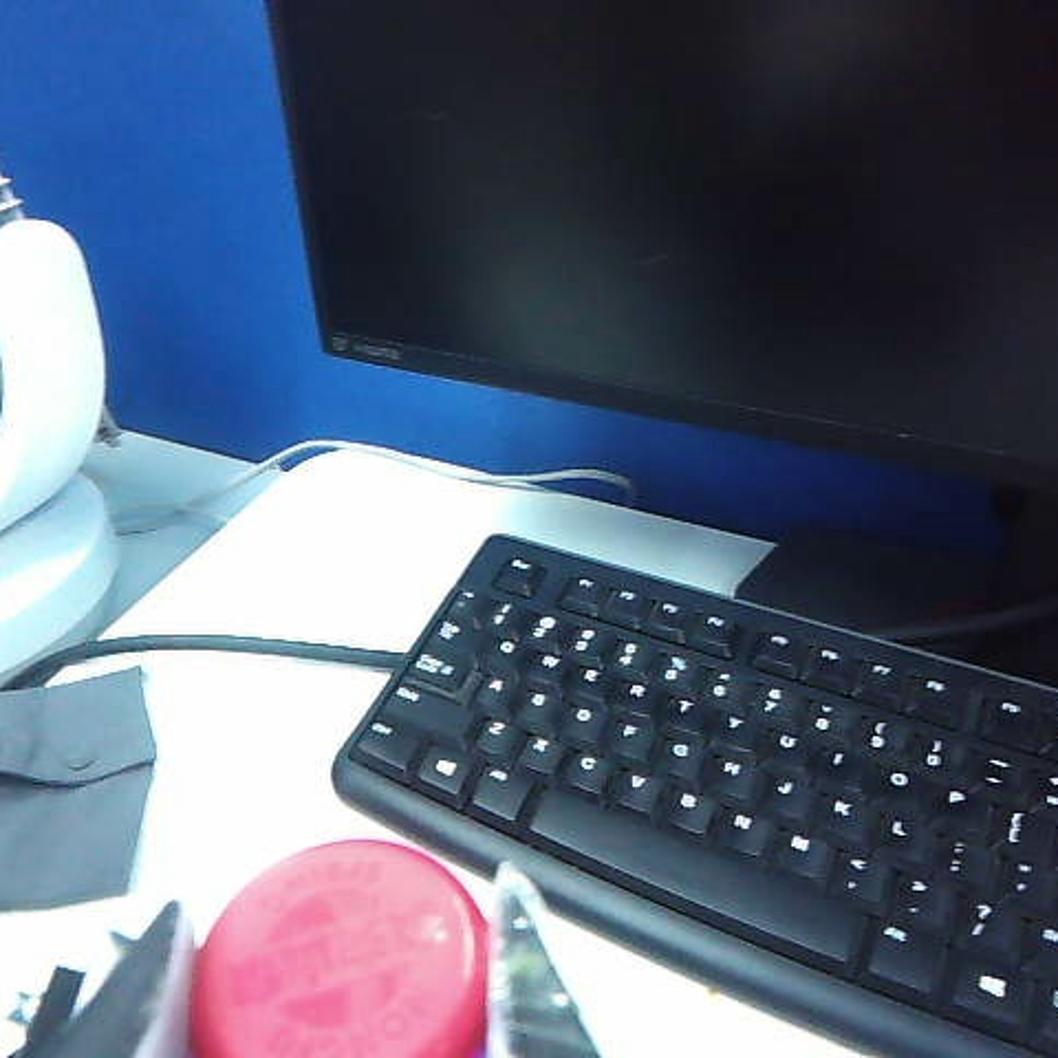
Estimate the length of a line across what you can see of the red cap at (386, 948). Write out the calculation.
Physical size ≈ 2.7 cm
Opposite edges: (203, 948), (486, 948)
Size in pixels = 486 - 203 = 283 px
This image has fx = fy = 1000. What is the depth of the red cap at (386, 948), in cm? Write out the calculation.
Distance = focal length · physical size / size in pixels = 1000 · 2.7 / 283 = 9.5 cm
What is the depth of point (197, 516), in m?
0.653
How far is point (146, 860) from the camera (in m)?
0.376
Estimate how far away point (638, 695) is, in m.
0.393
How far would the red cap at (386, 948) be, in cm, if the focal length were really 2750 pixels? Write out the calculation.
Distance = focal length · physical size / size in pixels = 2750 · 2.7 / 283 = 26.2 cm
